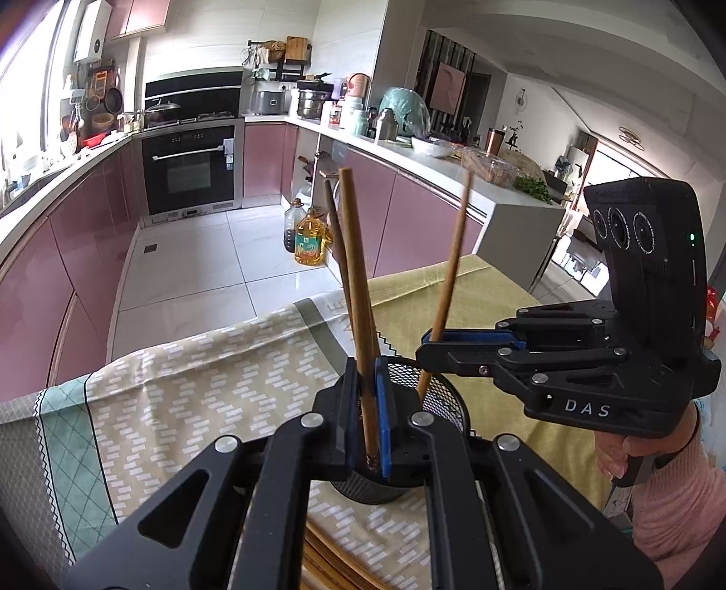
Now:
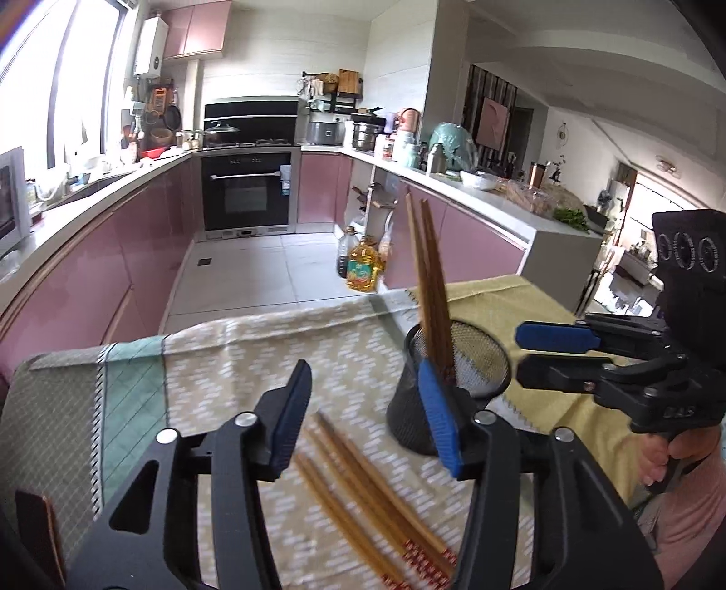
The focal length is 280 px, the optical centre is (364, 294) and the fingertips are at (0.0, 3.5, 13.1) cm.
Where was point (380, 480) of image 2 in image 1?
[322, 535]
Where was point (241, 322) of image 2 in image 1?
[156, 354]
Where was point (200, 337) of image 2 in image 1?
[118, 378]
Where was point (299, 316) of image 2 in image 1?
[218, 339]
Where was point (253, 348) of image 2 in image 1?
[172, 386]
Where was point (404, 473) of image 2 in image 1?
[349, 526]
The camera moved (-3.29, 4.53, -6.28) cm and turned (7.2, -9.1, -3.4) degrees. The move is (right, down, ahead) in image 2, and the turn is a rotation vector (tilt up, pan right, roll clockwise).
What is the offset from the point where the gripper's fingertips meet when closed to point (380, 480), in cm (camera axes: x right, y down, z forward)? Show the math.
Same point in image 1: (322, 535)
Lens distortion: too large to triangulate
Estimated depth ≈ 19.2 cm
Right of the camera ≈ 1.3 cm
Down from the camera ≈ 15.2 cm
Offset = (right, down, depth) − fingertips = (1.3, 15.2, 19.2) − (0.0, 3.5, 13.1) = (1.3, 11.7, 6.1) cm
Between the fingers? no
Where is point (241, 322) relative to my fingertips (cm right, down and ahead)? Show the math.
Same point in image 1: (156, 354)
Lens distortion: too large to triangulate
Estimated depth ≈ 30.6 cm
Right of the camera ≈ -14.5 cm
Down from the camera ≈ 3.3 cm
Offset = (right, down, depth) − fingertips = (-14.5, 3.3, 30.6) − (0.0, 3.5, 13.1) = (-14.5, -0.2, 17.5) cm
Between the fingers? no
